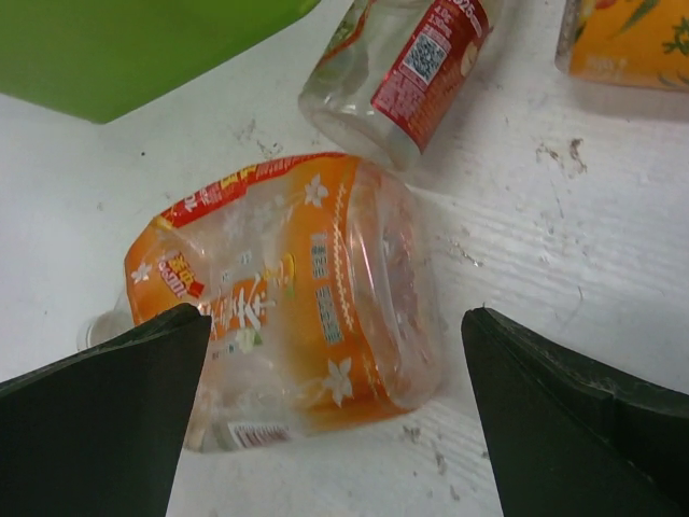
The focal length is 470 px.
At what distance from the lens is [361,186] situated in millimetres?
166

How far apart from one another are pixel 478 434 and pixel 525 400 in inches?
4.10

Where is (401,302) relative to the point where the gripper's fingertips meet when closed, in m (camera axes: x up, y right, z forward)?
(0.002, 0.024, 0.023)

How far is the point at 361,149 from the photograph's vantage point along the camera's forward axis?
185 mm

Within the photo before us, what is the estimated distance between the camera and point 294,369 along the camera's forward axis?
16.6 centimetres

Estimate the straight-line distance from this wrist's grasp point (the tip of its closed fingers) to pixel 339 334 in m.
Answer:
0.012

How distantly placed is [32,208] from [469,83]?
14.28 inches

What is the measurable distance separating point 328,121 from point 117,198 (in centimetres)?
21.6

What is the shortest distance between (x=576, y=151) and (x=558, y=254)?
4.3cm

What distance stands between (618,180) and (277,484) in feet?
0.697

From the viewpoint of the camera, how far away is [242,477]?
0.251 meters

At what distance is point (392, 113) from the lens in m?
0.171

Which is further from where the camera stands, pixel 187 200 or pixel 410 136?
pixel 187 200

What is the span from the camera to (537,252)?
7.55 inches

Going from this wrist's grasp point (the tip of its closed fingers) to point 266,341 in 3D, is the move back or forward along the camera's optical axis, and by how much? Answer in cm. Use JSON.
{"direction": "forward", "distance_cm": 2.4}

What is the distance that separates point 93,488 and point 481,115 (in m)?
0.196

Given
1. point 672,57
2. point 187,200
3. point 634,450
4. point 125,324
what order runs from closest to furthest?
point 634,450
point 672,57
point 187,200
point 125,324

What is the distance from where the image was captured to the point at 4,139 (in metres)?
0.422

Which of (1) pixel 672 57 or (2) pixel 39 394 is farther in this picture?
(1) pixel 672 57

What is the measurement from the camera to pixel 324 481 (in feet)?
0.745

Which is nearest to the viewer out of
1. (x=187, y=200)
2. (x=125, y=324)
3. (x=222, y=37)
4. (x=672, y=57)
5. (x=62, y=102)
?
(x=672, y=57)

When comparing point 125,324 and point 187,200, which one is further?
point 125,324

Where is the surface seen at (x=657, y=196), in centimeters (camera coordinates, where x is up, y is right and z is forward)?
(2.3, 11.7, 17.4)

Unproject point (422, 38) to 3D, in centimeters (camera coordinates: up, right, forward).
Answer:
(8.0, 2.8, 16.9)

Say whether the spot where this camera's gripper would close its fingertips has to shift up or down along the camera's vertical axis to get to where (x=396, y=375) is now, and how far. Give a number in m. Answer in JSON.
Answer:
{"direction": "down", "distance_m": 0.022}

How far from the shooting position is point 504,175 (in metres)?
0.202

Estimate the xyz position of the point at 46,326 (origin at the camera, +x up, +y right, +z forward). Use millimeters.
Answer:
(-53, -230, 357)
